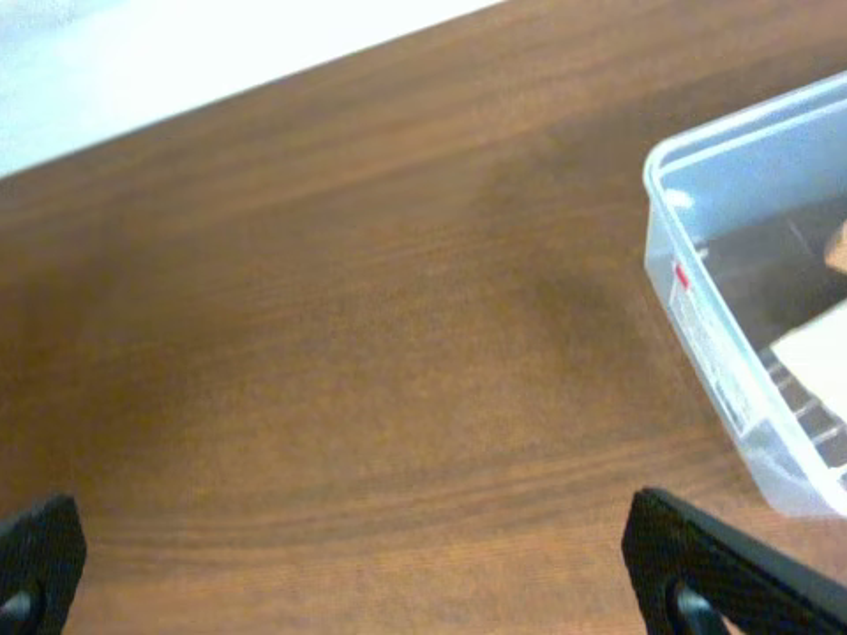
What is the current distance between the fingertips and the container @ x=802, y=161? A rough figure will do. Around 33 cm
